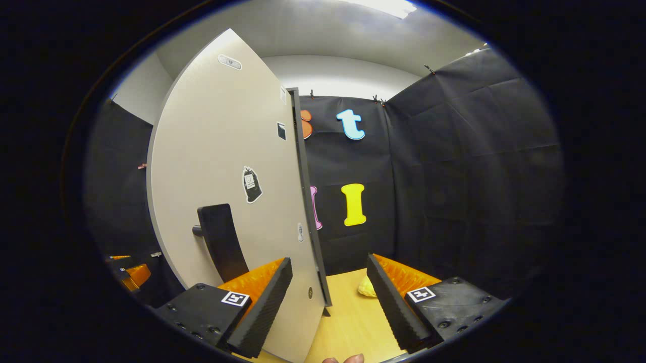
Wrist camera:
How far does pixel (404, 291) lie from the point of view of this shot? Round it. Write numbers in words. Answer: Seven centimetres.
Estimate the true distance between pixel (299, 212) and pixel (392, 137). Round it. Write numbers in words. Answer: Ninety-two centimetres.
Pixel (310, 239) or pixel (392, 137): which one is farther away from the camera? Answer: Pixel (392, 137).
